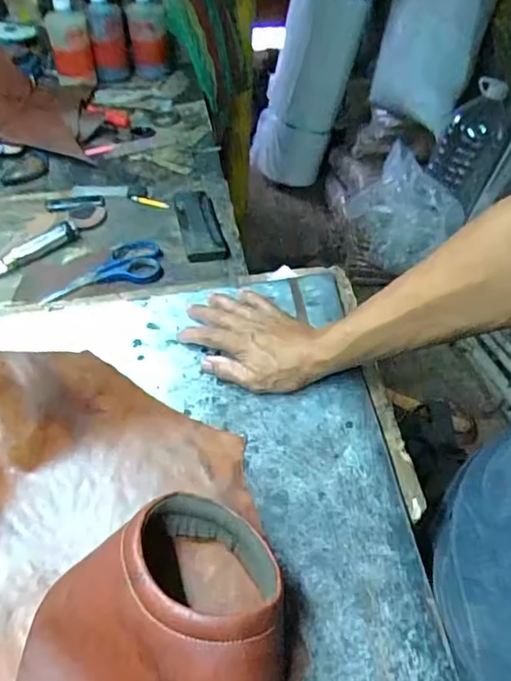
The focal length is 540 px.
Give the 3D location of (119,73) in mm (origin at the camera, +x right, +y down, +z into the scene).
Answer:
(-265, -520, 1056)

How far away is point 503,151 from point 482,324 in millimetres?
1447

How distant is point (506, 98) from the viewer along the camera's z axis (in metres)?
1.598

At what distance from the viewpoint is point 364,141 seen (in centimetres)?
191.4

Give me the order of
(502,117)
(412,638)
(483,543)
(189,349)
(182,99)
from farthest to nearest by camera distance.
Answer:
(502,117)
(182,99)
(189,349)
(412,638)
(483,543)

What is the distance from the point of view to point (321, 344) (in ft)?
1.664

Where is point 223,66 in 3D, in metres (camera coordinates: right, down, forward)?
(-0.070, -0.594, 1.177)

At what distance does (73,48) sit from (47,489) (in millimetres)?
873

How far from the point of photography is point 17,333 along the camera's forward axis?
24.59 inches

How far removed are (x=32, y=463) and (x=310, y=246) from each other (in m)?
1.837

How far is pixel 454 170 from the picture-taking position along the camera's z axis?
5.579ft

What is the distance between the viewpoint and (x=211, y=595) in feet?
1.384

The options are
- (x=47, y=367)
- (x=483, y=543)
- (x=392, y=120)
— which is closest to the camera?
(x=483, y=543)

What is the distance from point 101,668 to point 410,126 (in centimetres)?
187.3

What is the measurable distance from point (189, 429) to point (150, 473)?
0.056 meters

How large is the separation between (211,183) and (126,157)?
0.172 metres

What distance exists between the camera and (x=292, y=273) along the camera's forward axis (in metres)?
0.646

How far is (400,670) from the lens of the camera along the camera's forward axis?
0.395 meters

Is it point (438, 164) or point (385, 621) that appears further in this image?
point (438, 164)

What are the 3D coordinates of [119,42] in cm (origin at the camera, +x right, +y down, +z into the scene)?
(-25.7, -56.4, 102.6)

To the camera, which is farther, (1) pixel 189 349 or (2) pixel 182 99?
(2) pixel 182 99

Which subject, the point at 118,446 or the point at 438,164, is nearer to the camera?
the point at 118,446

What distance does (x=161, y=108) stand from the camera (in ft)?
3.351
